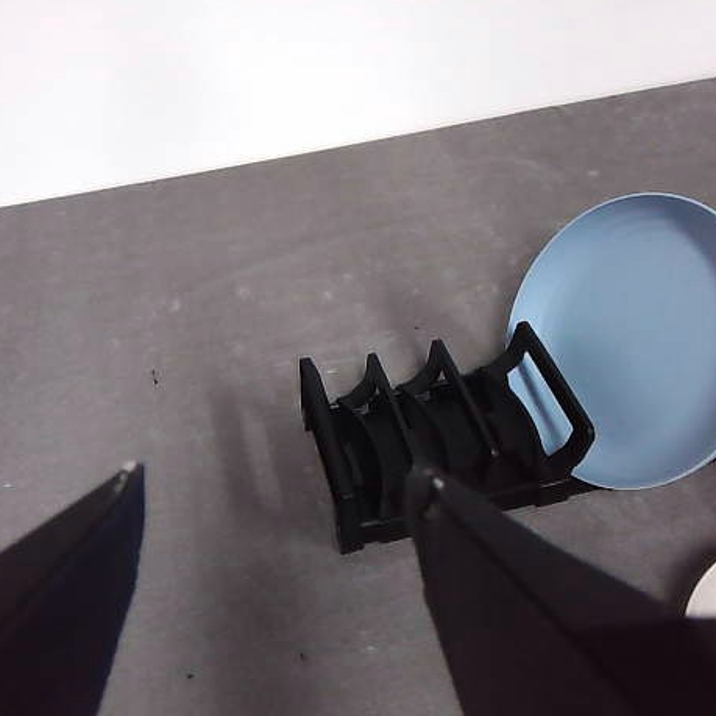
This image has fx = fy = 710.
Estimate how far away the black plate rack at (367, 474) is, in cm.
49.7
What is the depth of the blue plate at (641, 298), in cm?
49.4
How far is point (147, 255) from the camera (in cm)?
73.5
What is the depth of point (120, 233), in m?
0.761
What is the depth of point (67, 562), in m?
0.093
